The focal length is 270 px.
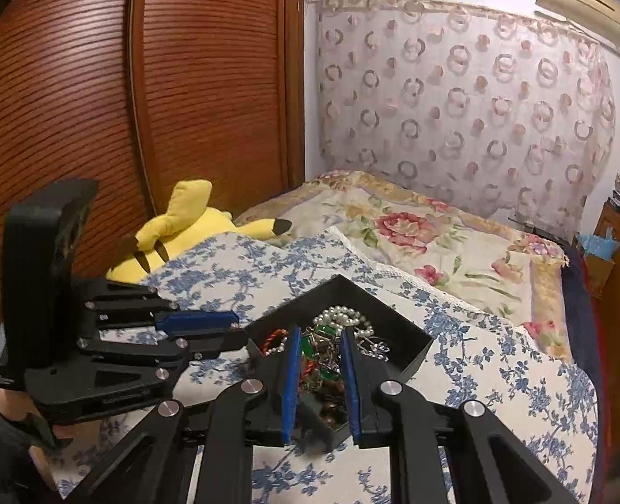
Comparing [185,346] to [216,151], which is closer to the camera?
[185,346]

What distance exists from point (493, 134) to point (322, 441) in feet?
6.495

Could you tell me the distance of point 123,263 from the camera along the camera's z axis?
0.543 m

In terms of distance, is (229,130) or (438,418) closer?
(438,418)

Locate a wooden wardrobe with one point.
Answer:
(100, 103)

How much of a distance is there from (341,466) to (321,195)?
3.770 ft

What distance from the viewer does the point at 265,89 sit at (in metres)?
1.044

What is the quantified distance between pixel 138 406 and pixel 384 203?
126.7cm

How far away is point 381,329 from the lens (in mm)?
266

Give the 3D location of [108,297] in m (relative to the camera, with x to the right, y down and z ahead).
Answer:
(-0.142, 0.030, 0.151)

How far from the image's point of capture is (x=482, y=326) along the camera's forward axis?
505 mm

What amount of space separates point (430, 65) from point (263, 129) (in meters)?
1.298

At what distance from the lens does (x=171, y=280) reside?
0.386m

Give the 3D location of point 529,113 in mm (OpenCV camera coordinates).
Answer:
(1420, -947, 1171)

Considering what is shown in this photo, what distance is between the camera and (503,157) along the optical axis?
56.68 inches

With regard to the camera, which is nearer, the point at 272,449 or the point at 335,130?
the point at 272,449

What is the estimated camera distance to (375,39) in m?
1.506

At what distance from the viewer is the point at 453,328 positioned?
29.4 centimetres
